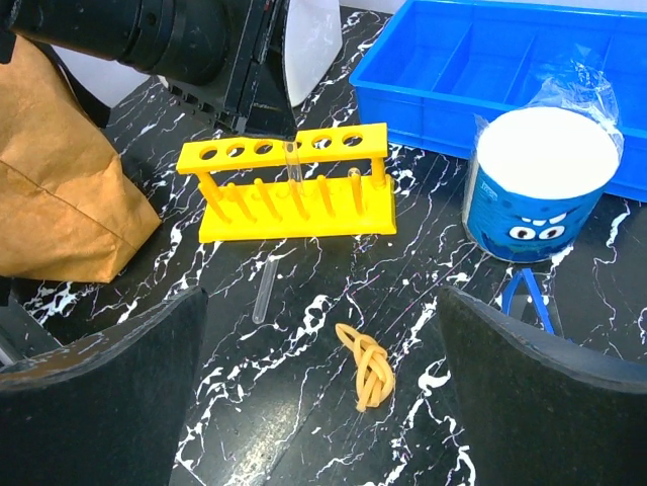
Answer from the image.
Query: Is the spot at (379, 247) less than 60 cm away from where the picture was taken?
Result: Yes
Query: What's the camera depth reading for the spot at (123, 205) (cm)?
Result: 47
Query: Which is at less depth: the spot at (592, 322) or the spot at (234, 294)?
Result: spot at (592, 322)
